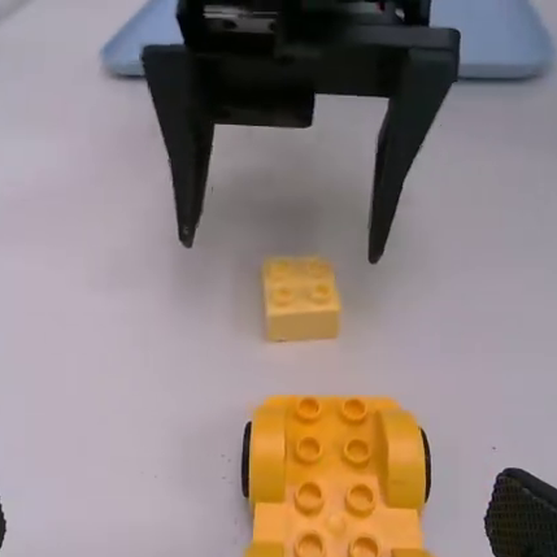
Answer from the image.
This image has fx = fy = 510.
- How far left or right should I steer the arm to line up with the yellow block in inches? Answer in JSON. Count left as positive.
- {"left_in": -1.0}
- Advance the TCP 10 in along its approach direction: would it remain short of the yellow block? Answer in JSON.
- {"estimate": false}
